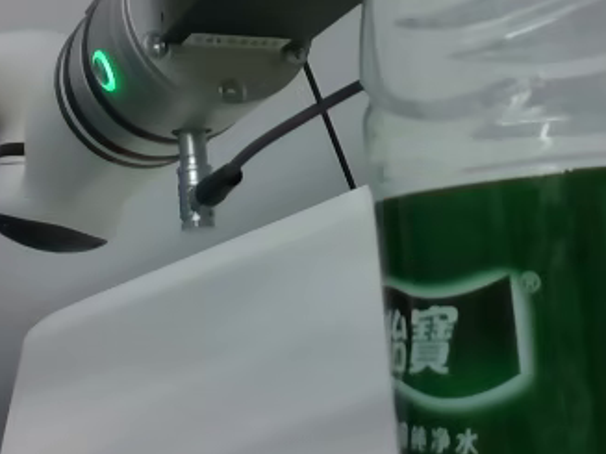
The additional distance from the camera to point (378,299), beyond point (139,13), is 14 in.
The distance between the lens and the bottle at (547,278) is 5 in.
From the lens, point (595,191) is about 5 in away.
Point (358,321) lies at roughly 24 in from the camera.
From where the picture was taken, point (189,449) is about 22 in away.
The straight-line distance between the bottle at (547,278) and point (358,321) is 19 in.
Going straight from point (23,328) to point (165,6) covers 23 in.
Between point (165,6) and point (23,328), the one that lies farther from the camera is point (23,328).
